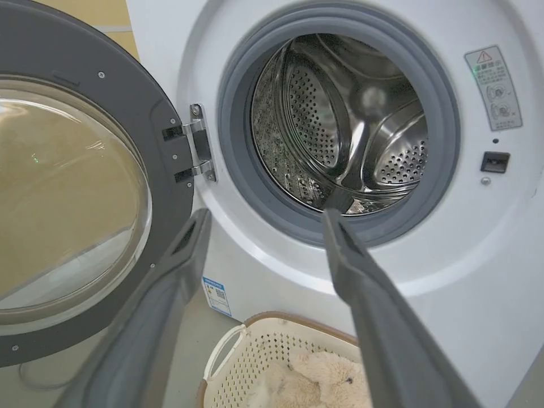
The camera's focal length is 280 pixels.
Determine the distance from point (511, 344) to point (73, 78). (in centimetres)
63.7
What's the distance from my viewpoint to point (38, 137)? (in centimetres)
30.7
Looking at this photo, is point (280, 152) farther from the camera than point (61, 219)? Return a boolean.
true
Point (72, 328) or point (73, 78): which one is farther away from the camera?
point (72, 328)
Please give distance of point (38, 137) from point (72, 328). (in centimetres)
27.7
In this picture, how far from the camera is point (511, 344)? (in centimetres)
34.6
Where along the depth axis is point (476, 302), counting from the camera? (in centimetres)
34.6
